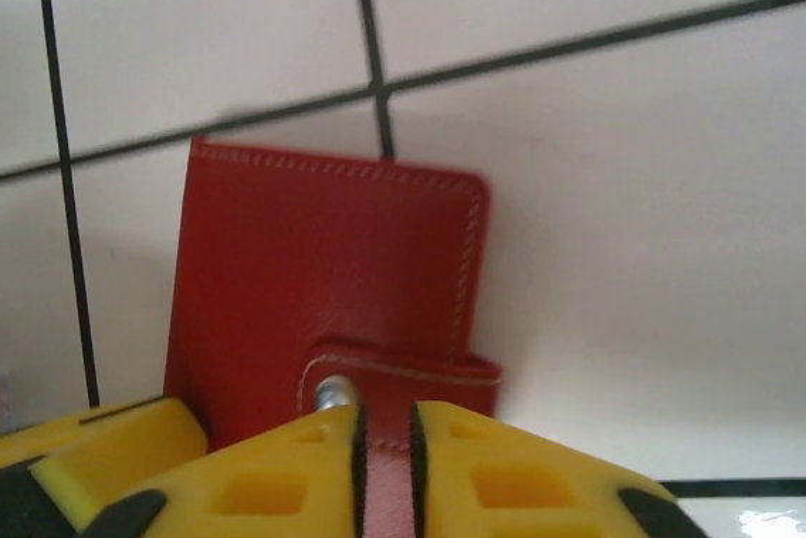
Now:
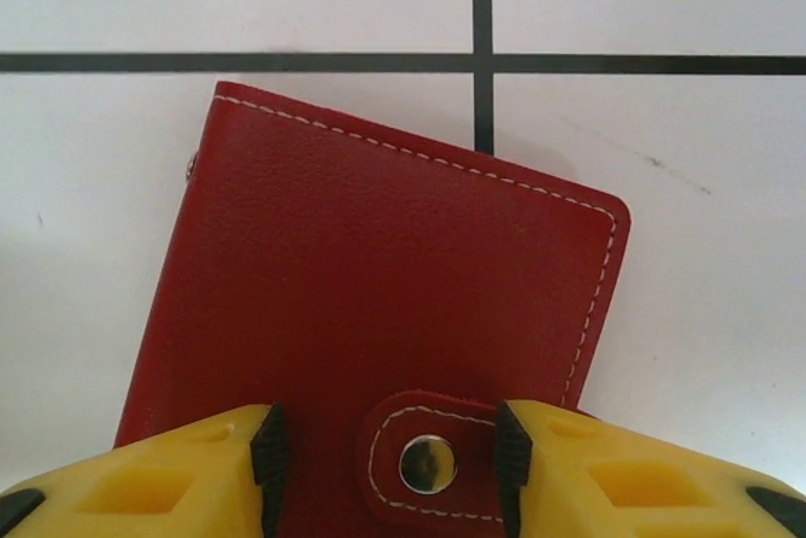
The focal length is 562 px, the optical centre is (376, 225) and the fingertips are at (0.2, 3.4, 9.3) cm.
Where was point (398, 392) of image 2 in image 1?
[317, 344]
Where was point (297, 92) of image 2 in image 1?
[246, 140]
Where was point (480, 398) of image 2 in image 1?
[379, 345]
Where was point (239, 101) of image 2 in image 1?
[205, 155]
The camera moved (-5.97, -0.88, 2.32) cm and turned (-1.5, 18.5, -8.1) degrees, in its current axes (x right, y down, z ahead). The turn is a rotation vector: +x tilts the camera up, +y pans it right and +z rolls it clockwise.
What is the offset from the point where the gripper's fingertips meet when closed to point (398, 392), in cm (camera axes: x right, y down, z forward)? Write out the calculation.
Match in image 1: (317, 344)
Lens distortion: small
Corrected for the turn = (317, 344) rotated by (1.5, -18.5, 8.1) degrees = (104, 315)
Parallax in x = 104 - 398 = -294 px
Pixels from centre = 104 - 376 = -272 px
Depth = (focal length * move right - pixels from centre * move ahead) / parallax = (562 * (-5.97) - (-272) * 2.32) / (-294) = (-3355.14 - (-631.04)) / (-294) = -2724.1 / (-294) = 9.3 cm
Right of the camera = (x - centre x) * depth / focal length = (398 - 376) * 9.3 / 562 = 0.4 cm
Down from the camera = (y - centre y) * depth / focal length = (392 - 225) * 9.3 / 562 = 2.8 cm
From the fingertips = (right, down, depth) - fingertips = (0.4, 2.8, 9.3) - (0.2, 3.4, 9.3) = (0.2, -0.6, 0.0) cm
Is that point where the fingertips would close? yes
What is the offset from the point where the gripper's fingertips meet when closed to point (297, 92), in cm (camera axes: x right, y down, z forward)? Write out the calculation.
Match in image 1: (246, 140)
Lens distortion: small
Corrected for the turn = (246, 140) rotated by (1.5, -18.5, 8.1) degrees = (48, 78)
Parallax in x = 48 - 297 = -249 px
Pixels from centre = 48 - 376 = -328 px
Depth = (focal length * move right - pixels from centre * move ahead) / parallax = (562 * (-5.97) - (-328) * 2.32) / (-249) = (-3355.14 - (-760.96)) / (-249) = -2594.18 / (-249) = 10.4 cm
Right of the camera = (x - centre x) * depth / focal length = (297 - 376) * 10.4 / 562 = -1.5 cm
Down from the camera = (y - centre y) * depth / focal length = (92 - 225) * 10.4 / 562 = -2.5 cm
From the fingertips = (right, down, depth) - fingertips = (-1.5, -2.5, 10.4) - (0.2, 3.4, 9.3) = (-1.7, -5.9, 1.1) cm
Is that point where the fingertips would close? no
